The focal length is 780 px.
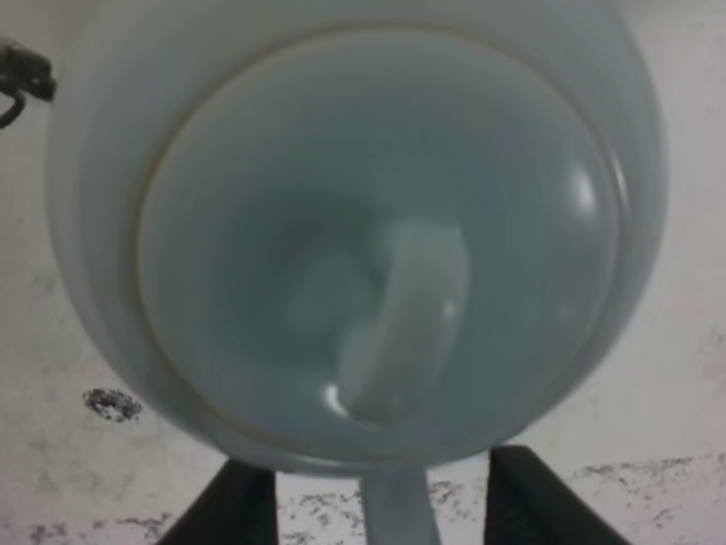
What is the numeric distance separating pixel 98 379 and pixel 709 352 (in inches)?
5.31

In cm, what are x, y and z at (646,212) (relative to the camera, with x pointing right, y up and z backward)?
(5.8, 1.2, -16.1)

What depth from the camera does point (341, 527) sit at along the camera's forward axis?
19.3 centimetres

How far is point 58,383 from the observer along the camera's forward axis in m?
0.17

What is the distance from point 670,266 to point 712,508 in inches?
2.97

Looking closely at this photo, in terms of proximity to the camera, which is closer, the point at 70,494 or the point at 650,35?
the point at 650,35

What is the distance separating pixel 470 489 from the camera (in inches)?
7.52

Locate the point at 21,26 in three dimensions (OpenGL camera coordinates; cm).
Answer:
(-5.7, 4.1, -13.1)

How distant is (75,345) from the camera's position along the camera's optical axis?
0.16 meters

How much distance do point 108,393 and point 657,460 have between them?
130mm

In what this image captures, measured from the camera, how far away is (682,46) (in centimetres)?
14.4

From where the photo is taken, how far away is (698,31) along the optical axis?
0.468ft

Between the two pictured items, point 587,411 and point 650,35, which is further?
point 587,411

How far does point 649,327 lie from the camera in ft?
0.57

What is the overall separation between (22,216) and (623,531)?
6.38 inches

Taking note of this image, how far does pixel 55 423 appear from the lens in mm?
170
